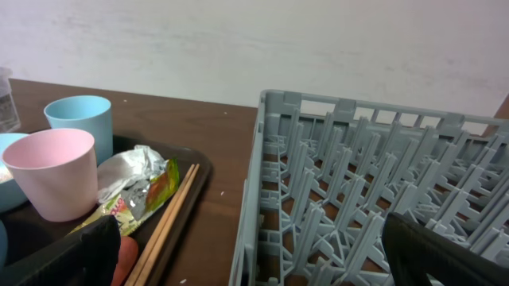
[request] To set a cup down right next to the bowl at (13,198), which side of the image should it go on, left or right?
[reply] left
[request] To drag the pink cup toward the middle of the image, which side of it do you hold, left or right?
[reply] right
